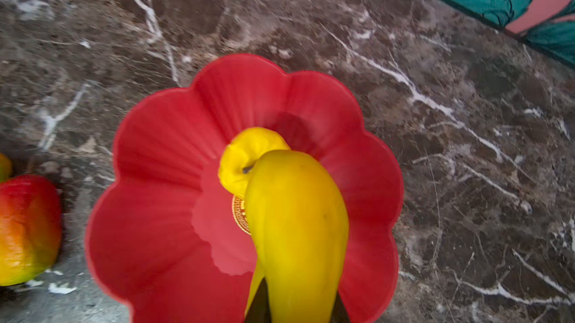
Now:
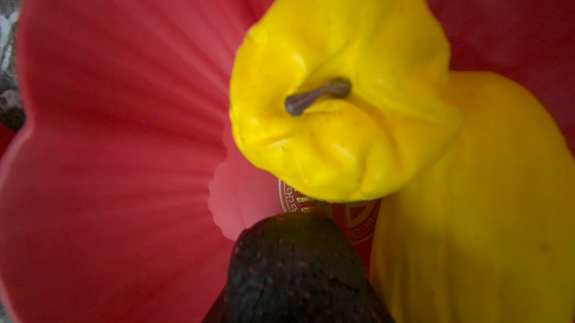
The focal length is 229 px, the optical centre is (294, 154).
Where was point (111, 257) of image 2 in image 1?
[144, 249]
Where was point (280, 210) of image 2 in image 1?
[234, 219]
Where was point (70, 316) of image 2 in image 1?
[127, 278]
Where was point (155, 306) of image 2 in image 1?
[168, 275]
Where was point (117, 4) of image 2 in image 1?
[159, 125]
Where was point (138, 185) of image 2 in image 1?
[157, 211]
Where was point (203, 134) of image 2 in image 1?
[191, 182]
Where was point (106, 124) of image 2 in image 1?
[146, 179]
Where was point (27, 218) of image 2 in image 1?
[108, 227]
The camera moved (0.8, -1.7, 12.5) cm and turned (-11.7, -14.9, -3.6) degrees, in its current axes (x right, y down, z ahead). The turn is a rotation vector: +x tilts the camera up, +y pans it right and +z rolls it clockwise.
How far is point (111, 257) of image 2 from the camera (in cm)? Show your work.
In image 1: (144, 249)
Lens distortion: small, but non-square pixels can throw off triangulation
Estimated depth ≈ 10.0 cm
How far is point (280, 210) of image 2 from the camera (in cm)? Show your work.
In image 1: (234, 219)
Lens distortion: small
With the camera's turn undone = (234, 219) rotated by (11.7, 14.9, 3.6) degrees = (294, 167)
Parallax in y = 167 − 210 = -43 px
Pixels from centre = 167 − 154 = 13 px
Depth = (focal length × move down − pixels from centre × move ahead) / parallax = (229 × (-1.7) − 13 × 12.5) / (-43) = (-389.3 − 162.5) / (-43) = -551.8 / (-43) = 12.8 cm
